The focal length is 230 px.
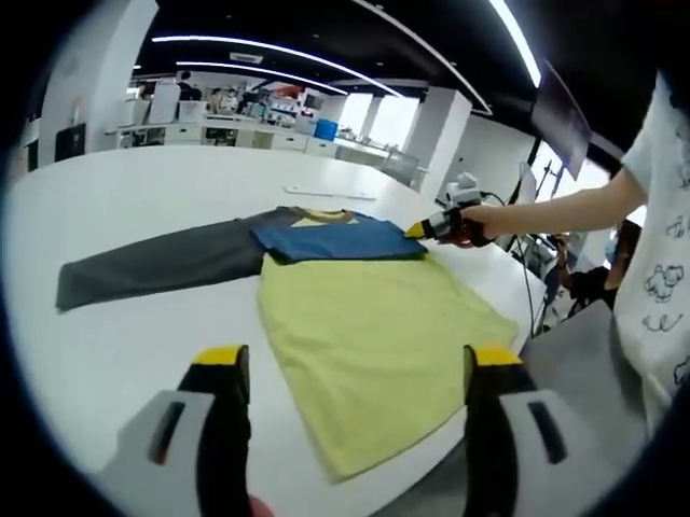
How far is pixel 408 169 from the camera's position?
2.96 metres

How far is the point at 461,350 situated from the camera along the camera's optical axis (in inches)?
9.92

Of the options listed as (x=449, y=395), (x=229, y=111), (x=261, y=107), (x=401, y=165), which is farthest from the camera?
(x=261, y=107)

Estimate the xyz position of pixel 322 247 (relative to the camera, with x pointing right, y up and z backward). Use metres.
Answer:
(-0.049, 0.009, -0.348)

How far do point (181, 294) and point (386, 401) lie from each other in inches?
9.18

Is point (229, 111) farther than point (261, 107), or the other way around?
point (261, 107)

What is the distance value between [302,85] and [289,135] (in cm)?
551.4

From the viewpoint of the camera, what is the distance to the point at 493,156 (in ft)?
13.67

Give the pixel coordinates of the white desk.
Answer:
(130,205)

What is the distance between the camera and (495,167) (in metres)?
4.17

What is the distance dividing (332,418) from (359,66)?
244.48 inches

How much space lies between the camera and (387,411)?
161 mm

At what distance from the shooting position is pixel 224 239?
0.29m

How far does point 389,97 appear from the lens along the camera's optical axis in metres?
5.78

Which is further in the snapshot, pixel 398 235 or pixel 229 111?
pixel 229 111

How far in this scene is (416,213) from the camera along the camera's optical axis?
0.73 metres

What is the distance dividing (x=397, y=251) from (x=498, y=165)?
206.85 inches

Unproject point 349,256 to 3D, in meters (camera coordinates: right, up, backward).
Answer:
(-0.007, -0.006, -0.352)
